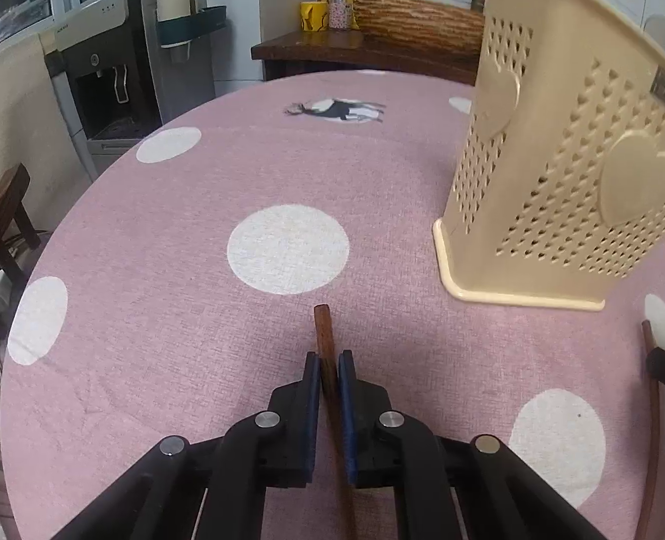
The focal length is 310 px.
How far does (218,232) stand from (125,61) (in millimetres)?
649

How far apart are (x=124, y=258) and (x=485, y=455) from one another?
212mm

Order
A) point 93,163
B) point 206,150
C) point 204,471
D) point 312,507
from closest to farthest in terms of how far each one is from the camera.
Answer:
point 204,471 → point 312,507 → point 206,150 → point 93,163

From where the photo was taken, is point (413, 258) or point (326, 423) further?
point (413, 258)

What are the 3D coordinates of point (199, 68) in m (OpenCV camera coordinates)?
(-0.361, -0.557, 0.661)

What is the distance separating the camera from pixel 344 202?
0.670 ft

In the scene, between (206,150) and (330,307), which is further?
(206,150)

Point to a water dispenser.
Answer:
(117, 60)

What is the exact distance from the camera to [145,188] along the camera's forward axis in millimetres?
216

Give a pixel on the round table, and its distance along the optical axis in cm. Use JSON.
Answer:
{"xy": [177, 296], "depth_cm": 15.3}

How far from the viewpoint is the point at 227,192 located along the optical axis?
8.24 inches

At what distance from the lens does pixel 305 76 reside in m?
0.39

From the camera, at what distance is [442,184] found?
0.737ft

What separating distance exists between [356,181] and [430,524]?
8.30 inches

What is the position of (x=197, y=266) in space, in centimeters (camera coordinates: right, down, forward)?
(-7.8, -0.3, 16.7)

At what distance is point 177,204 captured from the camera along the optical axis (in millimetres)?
201

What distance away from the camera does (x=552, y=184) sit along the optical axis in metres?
0.09

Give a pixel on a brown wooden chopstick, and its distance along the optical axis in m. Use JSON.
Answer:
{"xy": [323, 331], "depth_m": 0.141}

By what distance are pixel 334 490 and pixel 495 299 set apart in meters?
0.13

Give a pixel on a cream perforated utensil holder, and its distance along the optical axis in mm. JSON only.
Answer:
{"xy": [575, 165], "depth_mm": 83}

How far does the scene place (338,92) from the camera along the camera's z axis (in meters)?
0.34
